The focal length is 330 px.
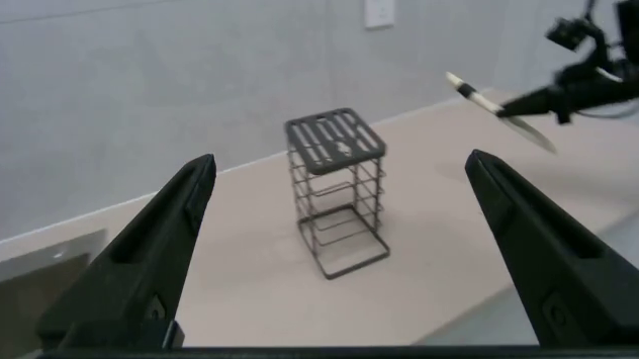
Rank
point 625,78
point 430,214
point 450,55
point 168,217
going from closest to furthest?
point 168,217 < point 625,78 < point 430,214 < point 450,55

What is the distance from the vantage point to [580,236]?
8.2cm

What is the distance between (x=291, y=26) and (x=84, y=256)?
2.113ft

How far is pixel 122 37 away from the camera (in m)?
0.624

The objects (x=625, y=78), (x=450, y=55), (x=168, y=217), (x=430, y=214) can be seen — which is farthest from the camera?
(x=450, y=55)

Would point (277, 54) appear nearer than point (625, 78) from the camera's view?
No

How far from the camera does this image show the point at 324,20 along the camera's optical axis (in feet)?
2.608

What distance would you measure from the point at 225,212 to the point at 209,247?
4.06 inches

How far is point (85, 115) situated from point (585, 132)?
1.203 meters

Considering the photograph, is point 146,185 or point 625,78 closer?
point 625,78

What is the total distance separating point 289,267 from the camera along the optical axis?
20.84 inches

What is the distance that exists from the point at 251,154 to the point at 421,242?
1.604 ft

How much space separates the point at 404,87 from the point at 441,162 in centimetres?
32.4

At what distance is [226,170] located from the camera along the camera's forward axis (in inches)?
32.93

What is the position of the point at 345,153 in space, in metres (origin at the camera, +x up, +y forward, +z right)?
(0.036, 0.454, 0.035)

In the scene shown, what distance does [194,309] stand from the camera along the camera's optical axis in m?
0.473

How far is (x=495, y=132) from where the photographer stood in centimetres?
90.5

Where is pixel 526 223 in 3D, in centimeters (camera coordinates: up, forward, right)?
(-1.3, 9.1, 5.8)

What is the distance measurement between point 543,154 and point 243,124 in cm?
73.2

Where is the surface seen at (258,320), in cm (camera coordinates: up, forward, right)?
(-19.5, 44.9, -8.5)

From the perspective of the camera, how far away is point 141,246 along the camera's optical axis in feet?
0.277

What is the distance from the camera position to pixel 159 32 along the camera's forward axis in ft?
2.125

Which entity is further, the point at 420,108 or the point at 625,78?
the point at 420,108
